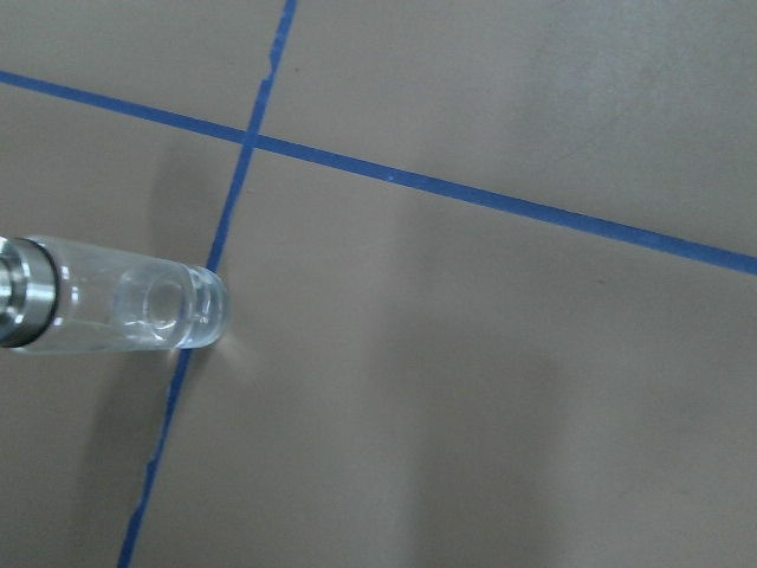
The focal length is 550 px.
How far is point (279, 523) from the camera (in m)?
0.381
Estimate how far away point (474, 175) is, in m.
0.361
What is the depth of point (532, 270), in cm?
34.8
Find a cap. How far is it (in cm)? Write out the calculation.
Position in the image: (27, 272)
Endpoints: (28, 240), (28, 342)
Size in the image = 342 - 240 = 102 px
True size ≈ 4.8 cm
Distance from the camera = focal length · true size / size in the image = 550 · 4.8 / 102 = 25.9 cm
